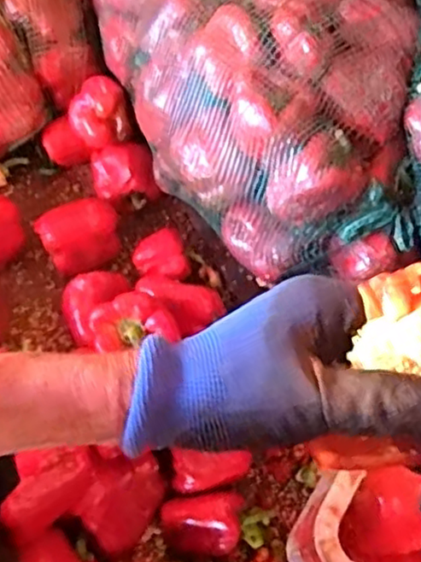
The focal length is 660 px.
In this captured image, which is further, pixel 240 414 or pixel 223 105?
pixel 223 105

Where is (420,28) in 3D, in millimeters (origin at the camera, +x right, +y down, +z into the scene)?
(251, -297, 815)

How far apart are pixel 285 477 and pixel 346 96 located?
45.7cm

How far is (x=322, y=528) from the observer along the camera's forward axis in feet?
1.429

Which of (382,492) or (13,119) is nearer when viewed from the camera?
(382,492)

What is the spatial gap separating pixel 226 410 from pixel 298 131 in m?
0.530

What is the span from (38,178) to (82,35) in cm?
21.8

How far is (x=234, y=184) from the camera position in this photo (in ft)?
2.660

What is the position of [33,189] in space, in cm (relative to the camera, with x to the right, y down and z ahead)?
(-27.3, -13.9, 105.2)

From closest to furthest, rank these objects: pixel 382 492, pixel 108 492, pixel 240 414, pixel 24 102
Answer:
pixel 240 414, pixel 382 492, pixel 108 492, pixel 24 102

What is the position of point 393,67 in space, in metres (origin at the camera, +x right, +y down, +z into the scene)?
(0.214, -0.246, 0.796)

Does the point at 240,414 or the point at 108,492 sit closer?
the point at 240,414

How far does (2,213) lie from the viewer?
0.925m

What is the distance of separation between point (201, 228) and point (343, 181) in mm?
291

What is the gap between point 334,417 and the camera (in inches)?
10.65

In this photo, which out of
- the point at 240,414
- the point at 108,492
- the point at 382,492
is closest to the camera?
the point at 240,414

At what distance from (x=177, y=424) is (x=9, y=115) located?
783 mm

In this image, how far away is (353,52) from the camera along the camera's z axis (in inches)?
31.19

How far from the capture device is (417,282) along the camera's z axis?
298 mm

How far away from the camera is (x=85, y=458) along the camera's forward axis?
706 mm

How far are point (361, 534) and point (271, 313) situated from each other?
291mm

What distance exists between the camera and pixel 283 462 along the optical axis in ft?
2.644

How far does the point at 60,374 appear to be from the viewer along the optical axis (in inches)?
11.77
